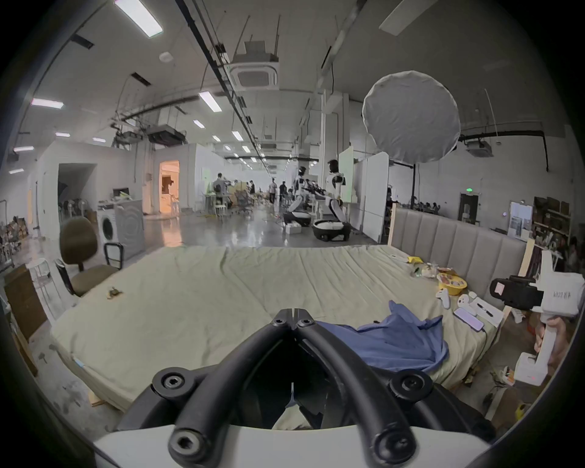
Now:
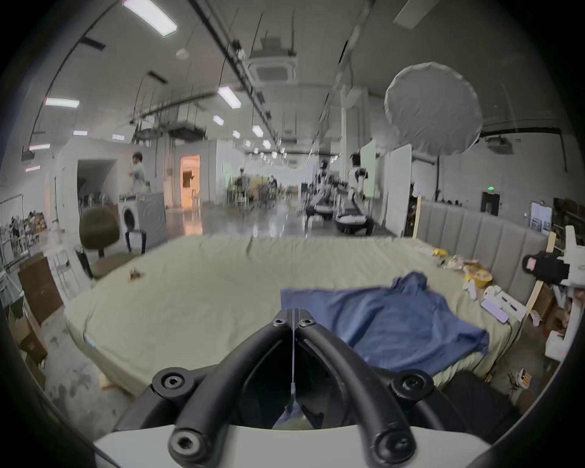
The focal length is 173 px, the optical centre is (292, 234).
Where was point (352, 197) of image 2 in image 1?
[329, 204]
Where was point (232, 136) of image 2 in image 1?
[211, 140]
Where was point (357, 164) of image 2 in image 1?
[335, 171]
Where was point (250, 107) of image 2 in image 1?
[231, 111]
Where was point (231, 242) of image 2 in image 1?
[206, 254]
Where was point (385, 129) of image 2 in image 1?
[364, 134]
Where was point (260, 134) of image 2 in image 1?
[240, 139]
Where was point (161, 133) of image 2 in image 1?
[142, 137]
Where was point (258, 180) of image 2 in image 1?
[237, 186]
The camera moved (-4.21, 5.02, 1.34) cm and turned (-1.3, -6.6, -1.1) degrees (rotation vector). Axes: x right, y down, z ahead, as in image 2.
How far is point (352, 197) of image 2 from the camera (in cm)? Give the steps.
In image 1: (329, 204)
Lens distortion: small
Corrected for the turn = (329, 204) rotated by (1.3, 6.6, 1.1) degrees = (351, 200)
Shift in y = 200 − 197 = 3 px, too small to triangulate
Depth ≈ 308.5 cm
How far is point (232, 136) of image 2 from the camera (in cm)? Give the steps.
In image 1: (211, 140)
Lens distortion: too large to triangulate
Depth ≈ 677.0 cm
